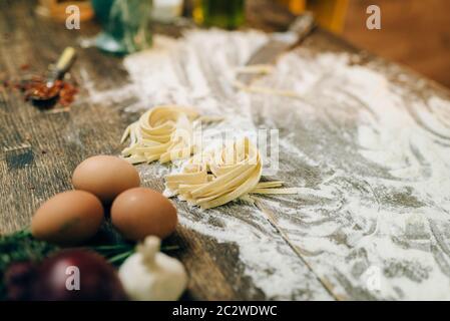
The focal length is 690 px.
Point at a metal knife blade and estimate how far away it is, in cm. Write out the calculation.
Position in the image: (280, 44)
Opposite edges: (237, 79), (313, 17)
Apparent size = √((313 - 237)² + (79 - 17)²) = 98 px
Physical size ≈ 14.0 cm
Depth = focal length · physical size / apparent size = 690 · 14.0 / 98 = 98.6 cm
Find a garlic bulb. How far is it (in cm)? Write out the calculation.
Position in the image: (152, 274)
Opposite edges: (125, 260), (183, 290)
Apparent size = √((183 - 125)² + (290 - 260)²) = 65 px
Physical size ≈ 4.9 cm
Depth = focal length · physical size / apparent size = 690 · 4.9 / 65 = 52.0 cm
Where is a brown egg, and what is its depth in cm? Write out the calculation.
Position in the image: (68, 218)
Opposite edges: (31, 229), (102, 208)
Apparent size = √((102 - 31)² + (229 - 208)²) = 74 px
Physical size ≈ 5.8 cm
Depth = focal length · physical size / apparent size = 690 · 5.8 / 74 = 54.1 cm
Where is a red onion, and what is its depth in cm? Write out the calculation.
Position in the image: (77, 278)
Opposite edges: (38, 277), (118, 279)
Apparent size = √((118 - 38)² + (279 - 277)²) = 80 px
Physical size ≈ 5.7 cm
Depth = focal length · physical size / apparent size = 690 · 5.7 / 80 = 49.2 cm
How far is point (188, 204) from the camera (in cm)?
62.6
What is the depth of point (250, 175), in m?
0.644
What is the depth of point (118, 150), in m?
0.695
